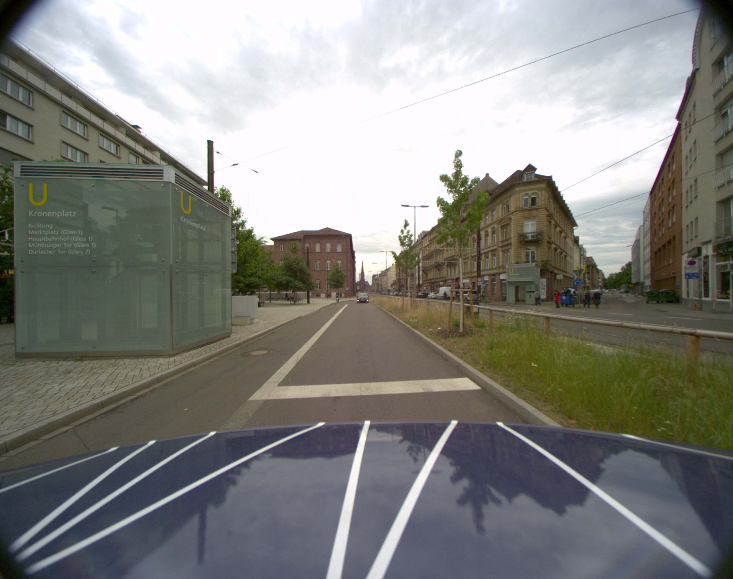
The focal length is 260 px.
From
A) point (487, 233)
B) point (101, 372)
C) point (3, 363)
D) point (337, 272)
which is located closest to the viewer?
point (101, 372)

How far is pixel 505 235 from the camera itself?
36718 mm

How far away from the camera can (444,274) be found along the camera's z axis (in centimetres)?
6260

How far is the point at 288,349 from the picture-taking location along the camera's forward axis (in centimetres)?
765

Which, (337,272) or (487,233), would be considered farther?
(337,272)

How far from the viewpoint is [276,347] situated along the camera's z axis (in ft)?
26.5

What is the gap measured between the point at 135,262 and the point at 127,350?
1.99 metres

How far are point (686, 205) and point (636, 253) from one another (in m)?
52.9

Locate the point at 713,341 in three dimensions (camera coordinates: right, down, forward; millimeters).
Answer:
(10612, 1513, 7912)

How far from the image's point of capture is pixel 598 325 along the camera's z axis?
11.5 meters

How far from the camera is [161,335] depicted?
228 inches

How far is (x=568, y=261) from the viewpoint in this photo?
49.1 metres

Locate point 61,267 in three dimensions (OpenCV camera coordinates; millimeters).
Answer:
(-6780, -555, 5688)

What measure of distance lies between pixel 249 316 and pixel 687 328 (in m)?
18.9

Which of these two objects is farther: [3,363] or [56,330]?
[3,363]

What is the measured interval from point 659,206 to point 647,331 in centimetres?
4290

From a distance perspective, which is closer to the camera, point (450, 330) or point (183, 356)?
point (183, 356)

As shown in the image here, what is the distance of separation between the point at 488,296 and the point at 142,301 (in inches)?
1601

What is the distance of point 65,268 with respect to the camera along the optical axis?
5723mm

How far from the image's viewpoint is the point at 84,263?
5.73 meters

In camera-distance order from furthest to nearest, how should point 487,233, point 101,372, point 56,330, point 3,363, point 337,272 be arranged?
point 337,272 → point 487,233 → point 3,363 → point 56,330 → point 101,372

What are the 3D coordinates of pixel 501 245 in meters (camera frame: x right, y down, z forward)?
(19.37, -6.84, 37.42)

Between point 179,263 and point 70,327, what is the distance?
2.60 m
